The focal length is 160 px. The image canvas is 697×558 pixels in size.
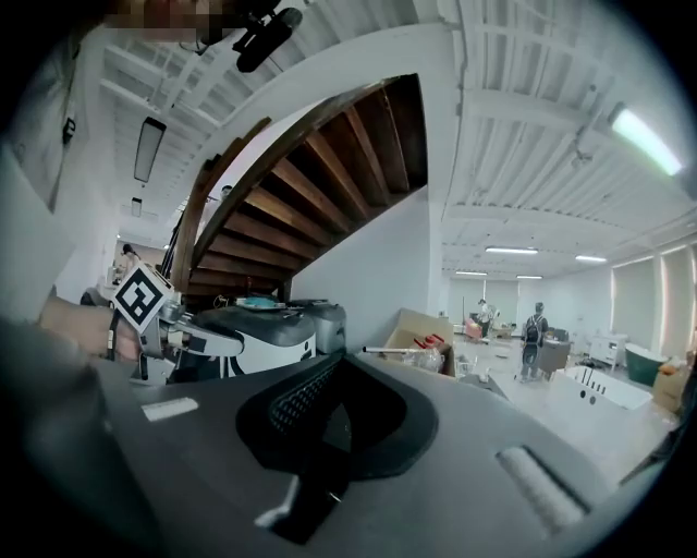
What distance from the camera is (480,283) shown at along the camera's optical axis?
5283 millimetres

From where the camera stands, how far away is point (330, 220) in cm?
154.3

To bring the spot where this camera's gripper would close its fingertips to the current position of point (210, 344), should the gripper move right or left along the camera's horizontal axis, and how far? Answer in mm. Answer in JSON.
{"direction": "left", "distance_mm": 169}

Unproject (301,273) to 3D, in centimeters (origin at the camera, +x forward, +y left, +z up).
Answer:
(209.8, 59.6, 1.4)

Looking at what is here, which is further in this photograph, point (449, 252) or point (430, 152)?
point (449, 252)

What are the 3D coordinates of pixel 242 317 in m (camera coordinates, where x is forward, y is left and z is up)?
(0.733, 0.526, -0.220)

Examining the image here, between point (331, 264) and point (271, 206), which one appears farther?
point (331, 264)

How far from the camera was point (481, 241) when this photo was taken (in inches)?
114.99

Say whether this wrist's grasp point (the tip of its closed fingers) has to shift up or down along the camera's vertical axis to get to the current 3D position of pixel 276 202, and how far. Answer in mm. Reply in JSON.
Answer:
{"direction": "up", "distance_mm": 601}

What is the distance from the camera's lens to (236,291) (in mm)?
1735

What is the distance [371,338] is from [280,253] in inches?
54.53

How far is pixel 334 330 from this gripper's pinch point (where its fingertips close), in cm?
138.1

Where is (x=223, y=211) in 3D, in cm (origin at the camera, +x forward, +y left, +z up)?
(92.8, 83.9, 42.4)

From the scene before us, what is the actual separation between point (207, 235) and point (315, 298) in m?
1.328

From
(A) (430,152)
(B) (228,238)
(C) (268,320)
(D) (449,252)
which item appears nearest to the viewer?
(C) (268,320)

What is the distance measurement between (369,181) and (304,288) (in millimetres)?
1448

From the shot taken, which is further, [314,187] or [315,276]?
[315,276]

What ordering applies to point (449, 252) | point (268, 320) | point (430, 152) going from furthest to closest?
point (449, 252)
point (430, 152)
point (268, 320)

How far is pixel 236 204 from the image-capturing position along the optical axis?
0.887 meters

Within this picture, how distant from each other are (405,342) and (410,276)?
0.676 metres

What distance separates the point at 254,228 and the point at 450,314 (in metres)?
6.810

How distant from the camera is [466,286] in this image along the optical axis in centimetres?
551.1

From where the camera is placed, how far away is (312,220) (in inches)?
61.27

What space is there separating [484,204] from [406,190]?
125.0cm

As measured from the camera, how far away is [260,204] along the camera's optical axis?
1.021 metres

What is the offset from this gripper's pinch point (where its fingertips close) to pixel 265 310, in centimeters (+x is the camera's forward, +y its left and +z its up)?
(75.9, 45.6, -15.2)

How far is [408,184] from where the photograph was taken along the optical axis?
62.79 inches
